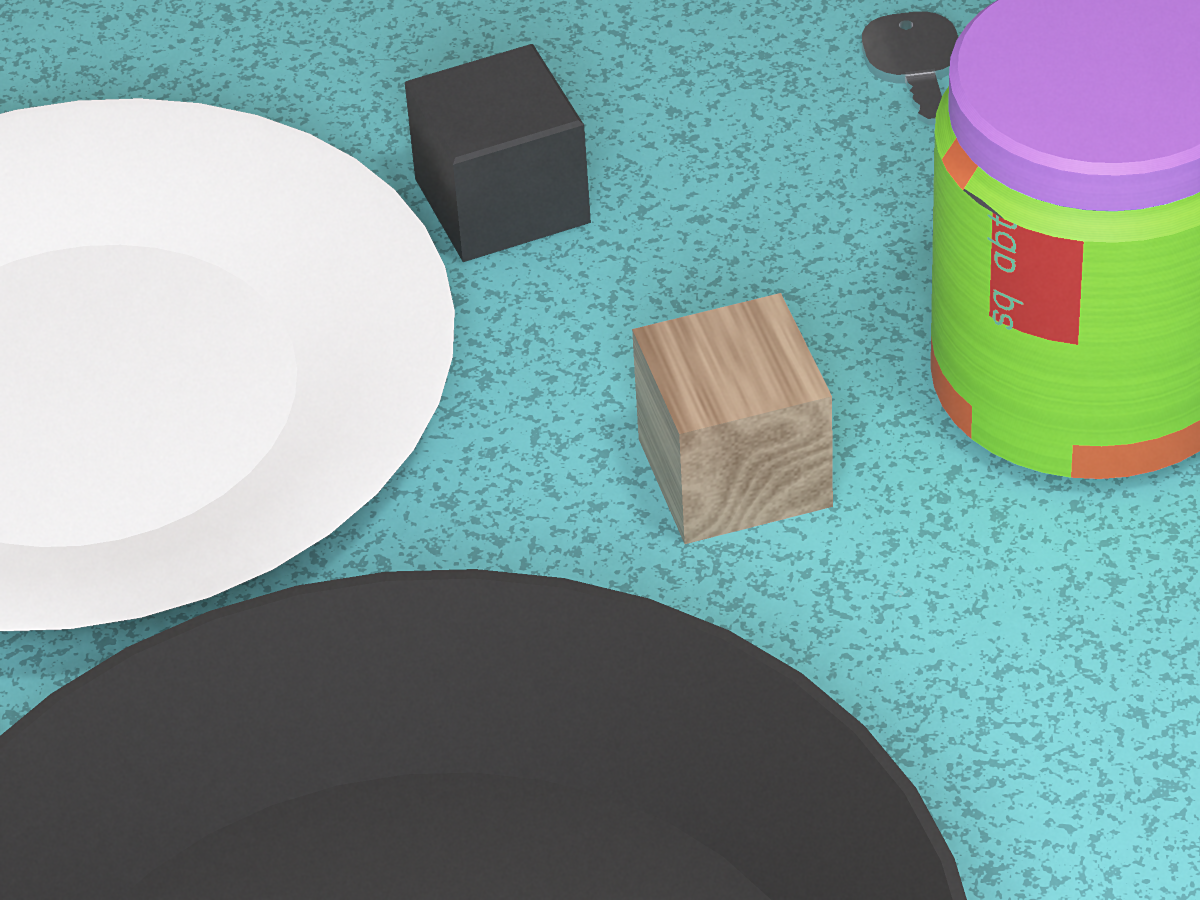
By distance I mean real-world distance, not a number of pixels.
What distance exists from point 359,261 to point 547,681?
0.549ft

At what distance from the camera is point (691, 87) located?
1.08 m

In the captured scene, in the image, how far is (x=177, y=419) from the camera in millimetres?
991

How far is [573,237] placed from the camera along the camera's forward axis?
1.04 meters

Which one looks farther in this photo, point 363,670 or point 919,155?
point 919,155

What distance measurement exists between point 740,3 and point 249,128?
0.15 meters

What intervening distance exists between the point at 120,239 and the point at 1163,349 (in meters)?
0.29

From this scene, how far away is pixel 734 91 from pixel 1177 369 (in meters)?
0.19

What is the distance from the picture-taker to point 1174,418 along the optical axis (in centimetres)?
94.8

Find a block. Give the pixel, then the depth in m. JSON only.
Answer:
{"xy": [498, 152], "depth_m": 1.011}

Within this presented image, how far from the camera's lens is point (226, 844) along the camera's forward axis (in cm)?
89.2

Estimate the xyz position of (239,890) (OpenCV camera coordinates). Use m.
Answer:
(-0.082, 0.101, 0.883)

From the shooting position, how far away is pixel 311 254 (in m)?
1.02

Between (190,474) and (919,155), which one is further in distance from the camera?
(919,155)

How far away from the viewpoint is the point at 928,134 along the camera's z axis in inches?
41.78

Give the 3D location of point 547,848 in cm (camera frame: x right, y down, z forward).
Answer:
(-1.2, 9.2, 88.7)

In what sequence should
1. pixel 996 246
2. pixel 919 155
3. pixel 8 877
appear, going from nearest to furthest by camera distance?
pixel 8 877
pixel 996 246
pixel 919 155

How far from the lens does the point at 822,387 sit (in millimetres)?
938
